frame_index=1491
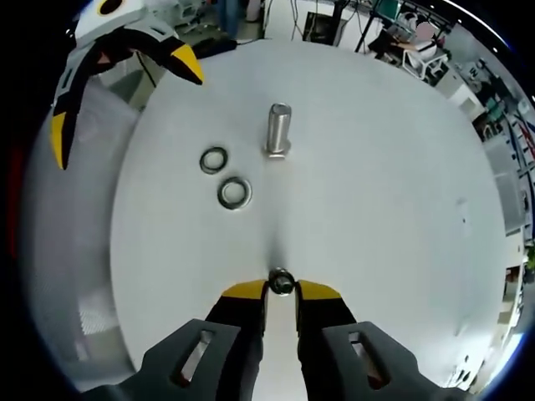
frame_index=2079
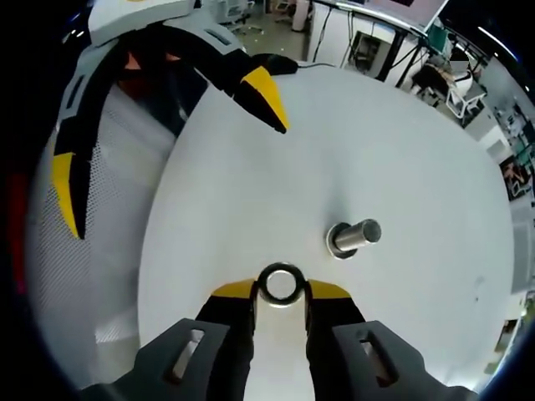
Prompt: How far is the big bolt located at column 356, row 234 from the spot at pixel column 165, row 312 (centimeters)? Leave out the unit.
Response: 21.1

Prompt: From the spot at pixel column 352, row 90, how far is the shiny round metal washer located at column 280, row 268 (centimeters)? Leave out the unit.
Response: 32.6

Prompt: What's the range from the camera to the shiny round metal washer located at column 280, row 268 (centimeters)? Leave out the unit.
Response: 12.7

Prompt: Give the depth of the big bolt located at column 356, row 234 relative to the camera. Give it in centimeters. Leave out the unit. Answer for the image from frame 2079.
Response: 12.4

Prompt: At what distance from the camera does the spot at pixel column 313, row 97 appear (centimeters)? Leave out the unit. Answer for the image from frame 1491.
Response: 23.0

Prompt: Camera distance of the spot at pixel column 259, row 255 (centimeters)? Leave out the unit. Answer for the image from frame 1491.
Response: 16.3

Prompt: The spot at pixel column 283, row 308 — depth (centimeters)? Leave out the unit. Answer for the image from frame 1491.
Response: 14.9

